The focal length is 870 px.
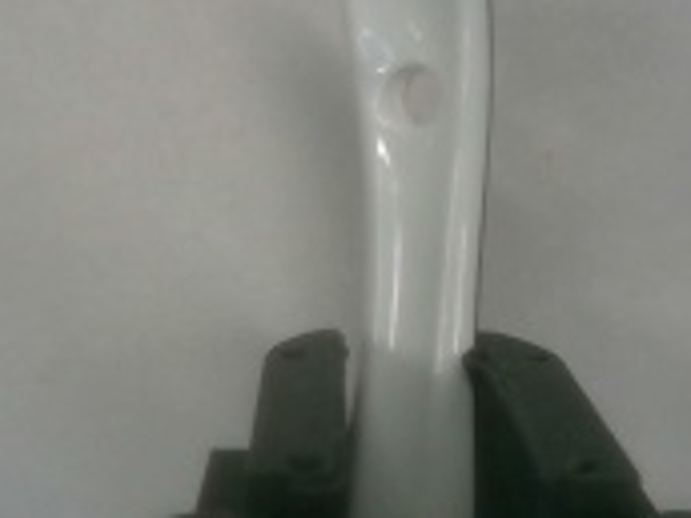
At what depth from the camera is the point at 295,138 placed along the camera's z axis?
12.9 centimetres

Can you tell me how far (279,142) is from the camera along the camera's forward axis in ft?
0.423

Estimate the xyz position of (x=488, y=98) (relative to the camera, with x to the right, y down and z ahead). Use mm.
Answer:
(16, -18, 101)

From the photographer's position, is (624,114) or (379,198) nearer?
(379,198)

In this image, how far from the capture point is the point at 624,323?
0.123m

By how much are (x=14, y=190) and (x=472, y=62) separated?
0.072 metres

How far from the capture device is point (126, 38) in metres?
0.132

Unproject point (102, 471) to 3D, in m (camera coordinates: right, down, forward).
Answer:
(-0.036, 0.032, 0.126)

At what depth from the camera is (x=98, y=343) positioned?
128 millimetres

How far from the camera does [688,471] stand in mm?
121

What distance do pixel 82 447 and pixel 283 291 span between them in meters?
0.038

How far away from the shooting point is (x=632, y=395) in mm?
122

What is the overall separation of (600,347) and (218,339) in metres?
0.055

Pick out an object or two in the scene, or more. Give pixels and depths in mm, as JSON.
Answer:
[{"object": "white ceramic spoon", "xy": [423, 122], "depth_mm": 99}]

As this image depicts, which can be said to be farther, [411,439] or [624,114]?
[624,114]

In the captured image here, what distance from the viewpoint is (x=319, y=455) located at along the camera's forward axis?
0.076 metres

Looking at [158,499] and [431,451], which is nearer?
[431,451]

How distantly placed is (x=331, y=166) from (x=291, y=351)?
41mm
